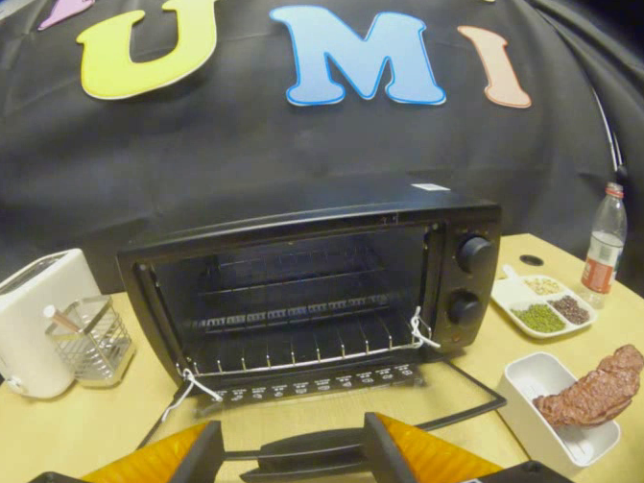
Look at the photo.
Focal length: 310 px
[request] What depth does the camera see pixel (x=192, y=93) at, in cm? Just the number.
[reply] 46.5
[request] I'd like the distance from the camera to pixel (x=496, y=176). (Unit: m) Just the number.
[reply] 0.627
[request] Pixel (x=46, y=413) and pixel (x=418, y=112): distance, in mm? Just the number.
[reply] 856
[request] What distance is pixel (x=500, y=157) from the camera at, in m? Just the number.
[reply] 0.618
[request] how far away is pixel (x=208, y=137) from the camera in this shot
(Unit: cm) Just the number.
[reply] 49.6
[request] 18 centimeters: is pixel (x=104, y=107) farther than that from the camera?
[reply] Yes
